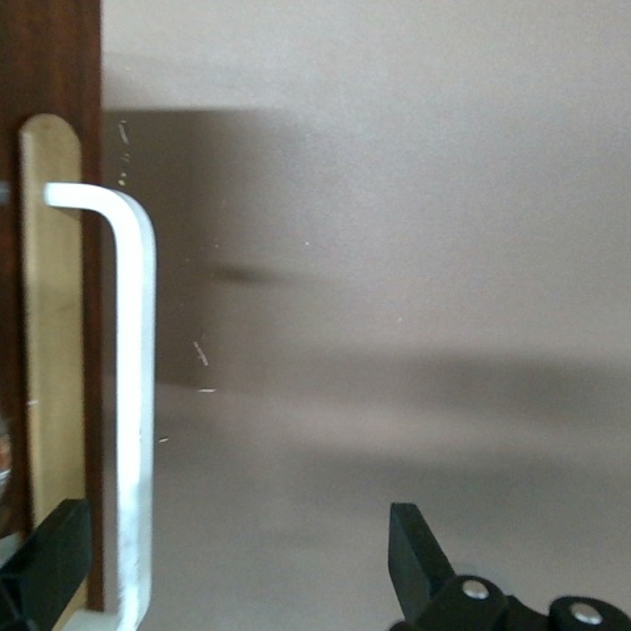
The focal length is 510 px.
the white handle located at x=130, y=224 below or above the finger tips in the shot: Above.
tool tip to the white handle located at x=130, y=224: 97 millimeters.
